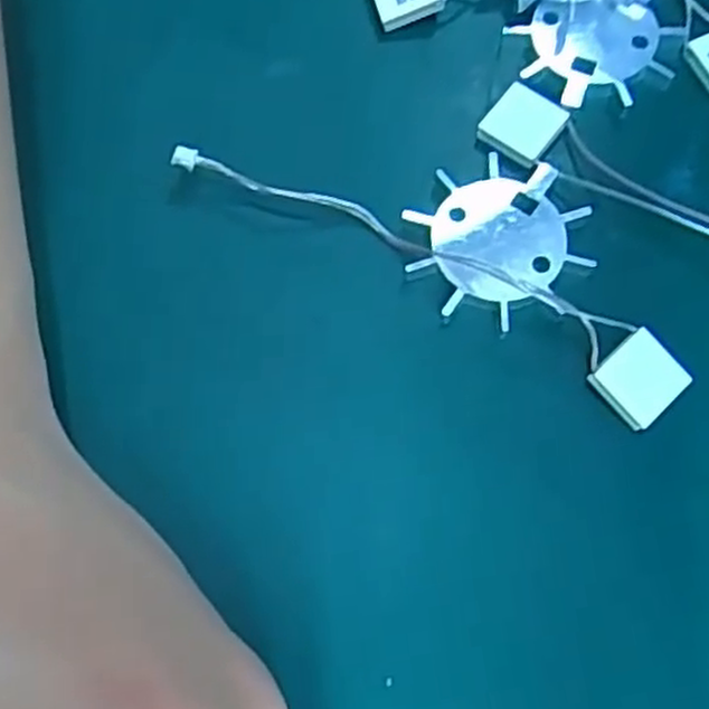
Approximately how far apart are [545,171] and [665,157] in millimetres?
29

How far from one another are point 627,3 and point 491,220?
0.07 meters

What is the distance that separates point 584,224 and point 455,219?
0.03 metres

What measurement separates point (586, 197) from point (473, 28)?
0.173ft

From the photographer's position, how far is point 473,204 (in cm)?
19.2

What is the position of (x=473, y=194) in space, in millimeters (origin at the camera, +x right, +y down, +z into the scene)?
(26, -35, 193)

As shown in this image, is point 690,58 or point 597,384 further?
point 690,58

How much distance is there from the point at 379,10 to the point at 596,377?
0.342ft

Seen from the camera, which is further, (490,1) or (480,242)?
(490,1)

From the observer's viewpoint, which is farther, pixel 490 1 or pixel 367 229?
pixel 490 1

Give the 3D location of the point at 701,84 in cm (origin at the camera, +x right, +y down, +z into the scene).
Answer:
(8.1, -6.3, 20.5)

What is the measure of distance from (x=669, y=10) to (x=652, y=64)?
0.01m

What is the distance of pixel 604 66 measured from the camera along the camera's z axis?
204 mm

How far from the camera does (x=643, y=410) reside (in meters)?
0.18

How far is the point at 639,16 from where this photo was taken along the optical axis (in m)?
0.21

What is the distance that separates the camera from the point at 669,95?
0.20m

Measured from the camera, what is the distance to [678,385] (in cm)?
17.7

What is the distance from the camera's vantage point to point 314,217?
0.637 ft

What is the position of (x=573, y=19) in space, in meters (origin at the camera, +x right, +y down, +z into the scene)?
(0.052, -0.079, 0.209)

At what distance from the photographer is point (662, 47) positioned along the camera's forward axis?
0.21 meters

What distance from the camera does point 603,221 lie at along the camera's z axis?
190 millimetres
